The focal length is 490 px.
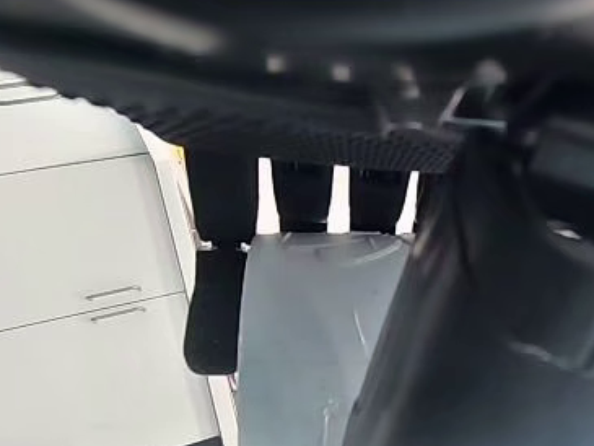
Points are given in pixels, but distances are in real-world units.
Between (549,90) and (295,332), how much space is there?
2.67 inches

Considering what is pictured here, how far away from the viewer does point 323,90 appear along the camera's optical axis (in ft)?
0.175

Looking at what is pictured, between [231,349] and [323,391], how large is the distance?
0.137 ft

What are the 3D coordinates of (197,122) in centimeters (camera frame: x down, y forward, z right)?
(-1.2, 6.9, -1.2)

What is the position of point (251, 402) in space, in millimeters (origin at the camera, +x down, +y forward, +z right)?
(37, 102, -9)

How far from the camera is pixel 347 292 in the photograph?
10.5 cm

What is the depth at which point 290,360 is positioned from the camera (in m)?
0.100

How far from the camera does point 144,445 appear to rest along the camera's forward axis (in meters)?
1.418

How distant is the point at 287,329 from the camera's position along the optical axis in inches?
4.02

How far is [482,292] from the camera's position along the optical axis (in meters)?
0.051

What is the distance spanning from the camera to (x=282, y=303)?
105mm

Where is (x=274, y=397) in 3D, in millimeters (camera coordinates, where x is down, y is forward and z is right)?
(36, 101, -5)

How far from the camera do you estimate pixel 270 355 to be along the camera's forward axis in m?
0.101

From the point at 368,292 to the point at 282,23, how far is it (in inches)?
2.64

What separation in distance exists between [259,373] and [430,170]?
5.3cm

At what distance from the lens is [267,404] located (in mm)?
101
